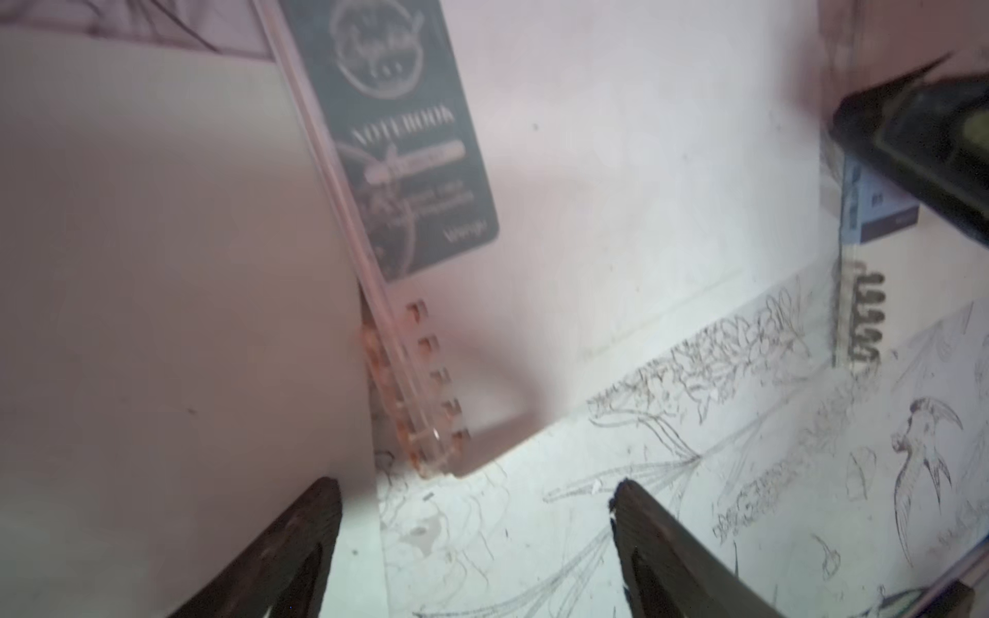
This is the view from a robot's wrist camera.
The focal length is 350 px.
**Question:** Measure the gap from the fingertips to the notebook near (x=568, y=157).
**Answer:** It's 3.6in.

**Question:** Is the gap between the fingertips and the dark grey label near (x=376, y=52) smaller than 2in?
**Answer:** No.

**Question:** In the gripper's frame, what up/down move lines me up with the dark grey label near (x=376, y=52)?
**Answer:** It's 3.9in up in the gripper's frame.

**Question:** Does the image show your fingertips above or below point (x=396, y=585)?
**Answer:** In the image, the fingertips are above point (x=396, y=585).

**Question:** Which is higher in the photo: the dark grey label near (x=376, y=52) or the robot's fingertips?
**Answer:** In the photo, the dark grey label near (x=376, y=52) appears higher than the robot's fingertips.

